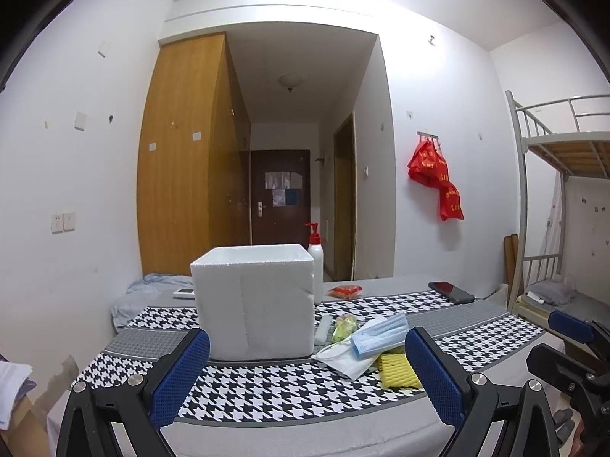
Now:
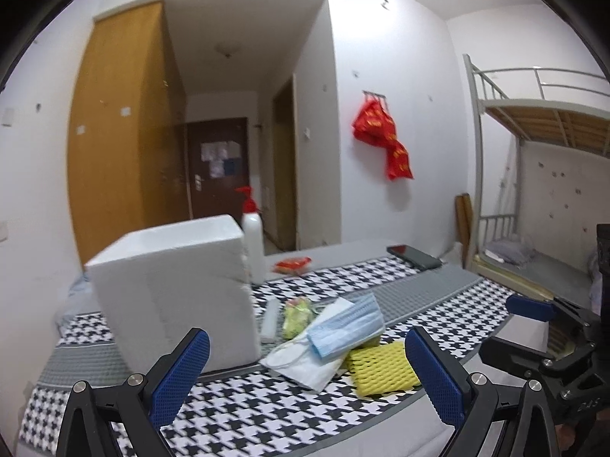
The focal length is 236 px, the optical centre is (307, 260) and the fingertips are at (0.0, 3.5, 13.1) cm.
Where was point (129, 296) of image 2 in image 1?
[222, 293]
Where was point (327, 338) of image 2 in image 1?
[365, 341]
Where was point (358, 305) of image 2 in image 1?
[391, 320]
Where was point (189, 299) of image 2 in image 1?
[268, 300]
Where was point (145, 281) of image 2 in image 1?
[238, 282]
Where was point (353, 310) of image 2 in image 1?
[387, 323]
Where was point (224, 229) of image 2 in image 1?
[298, 253]
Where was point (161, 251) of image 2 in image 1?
[250, 263]
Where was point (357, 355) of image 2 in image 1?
[386, 357]
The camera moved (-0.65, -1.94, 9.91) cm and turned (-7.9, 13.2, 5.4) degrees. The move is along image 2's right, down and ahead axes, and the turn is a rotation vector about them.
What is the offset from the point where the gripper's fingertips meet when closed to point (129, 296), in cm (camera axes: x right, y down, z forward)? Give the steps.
Same point in image 1: (222, 293)
Lens distortion: too large to triangulate
Depth ~ 18.3 cm
Right of the camera ~ -17.6 cm
Down from the camera ~ 3.6 cm
Offset = (right, down, depth) - fingertips = (-17.6, 3.6, 18.3) - (0.0, 3.5, 13.1) = (-17.6, 0.1, 5.2) cm
Between the fingers? no
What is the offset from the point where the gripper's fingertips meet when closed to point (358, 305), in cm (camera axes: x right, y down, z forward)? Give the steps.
Same point in image 1: (391, 320)
Lens distortion: too large to triangulate
Depth ~ 27.0 cm
Right of the camera ~ 6.0 cm
Down from the camera ~ 5.3 cm
Offset = (right, down, depth) - fingertips = (6.0, 5.3, 27.0) - (0.0, 3.5, 13.1) = (6.0, 1.8, 13.9) cm
Between the fingers? no
